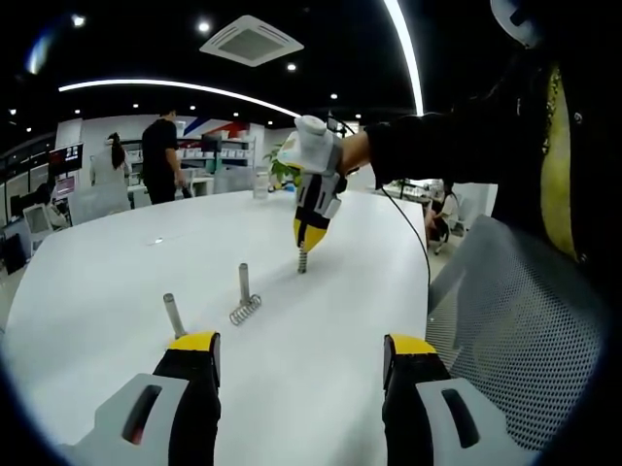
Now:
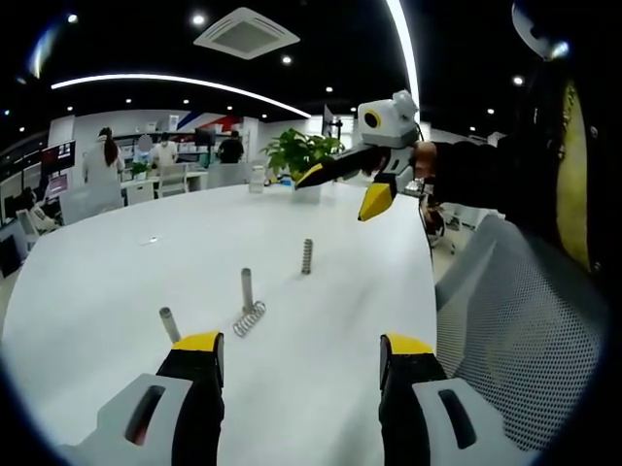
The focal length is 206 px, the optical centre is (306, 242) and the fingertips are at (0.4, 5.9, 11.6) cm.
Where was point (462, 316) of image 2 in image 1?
[452, 313]
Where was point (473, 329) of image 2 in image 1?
[463, 325]
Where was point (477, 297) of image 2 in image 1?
[467, 294]
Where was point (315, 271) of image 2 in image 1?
[311, 270]
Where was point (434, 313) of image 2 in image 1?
[426, 310]
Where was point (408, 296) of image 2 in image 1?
[401, 294]
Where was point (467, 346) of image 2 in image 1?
[457, 341]
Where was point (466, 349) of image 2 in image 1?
[456, 345]
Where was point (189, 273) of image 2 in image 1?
[191, 269]
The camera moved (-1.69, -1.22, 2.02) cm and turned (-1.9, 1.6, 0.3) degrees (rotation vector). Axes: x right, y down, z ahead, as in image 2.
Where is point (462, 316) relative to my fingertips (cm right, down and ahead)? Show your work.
In image 1: (452, 313)
Lens distortion: too large to triangulate
Depth ≈ 22.2 cm
Right of the camera ≈ 22.7 cm
Down from the camera ≈ 10.9 cm
Offset = (right, down, depth) − fingertips = (22.7, 10.9, 22.2) − (0.4, 5.9, 11.6) = (22.3, 5.0, 10.6) cm
Between the fingers? no
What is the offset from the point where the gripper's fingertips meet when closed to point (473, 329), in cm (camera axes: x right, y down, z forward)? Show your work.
In image 1: (463, 325)
Lens distortion: too large to triangulate
Depth ≈ 18.0 cm
Right of the camera ≈ 21.4 cm
Down from the camera ≈ 11.2 cm
Offset = (right, down, depth) − fingertips = (21.4, 11.2, 18.0) − (0.4, 5.9, 11.6) = (21.0, 5.3, 6.4) cm
Between the fingers? no
